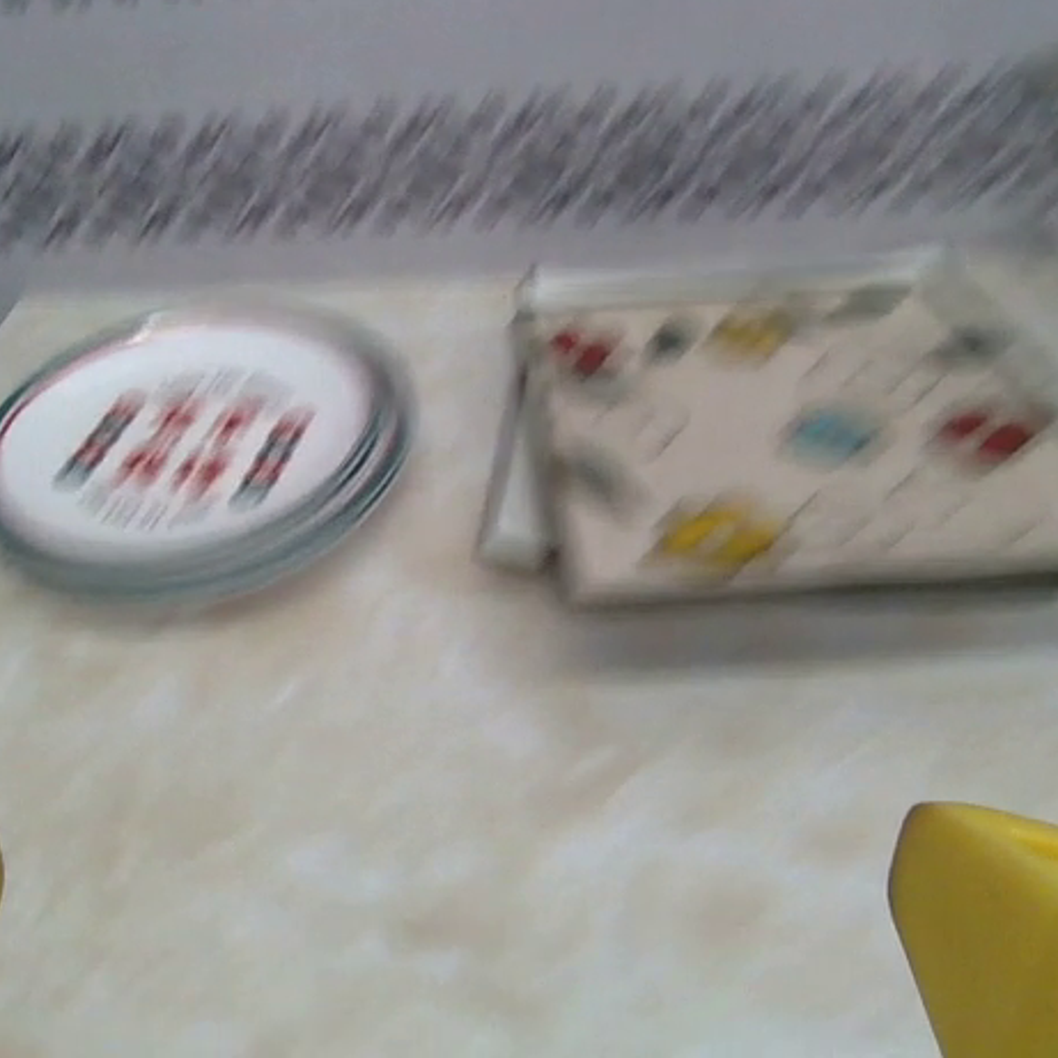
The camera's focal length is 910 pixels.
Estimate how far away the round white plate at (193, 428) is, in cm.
41.3
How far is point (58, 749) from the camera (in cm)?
33.1
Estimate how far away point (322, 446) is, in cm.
40.0
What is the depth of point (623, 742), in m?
0.317
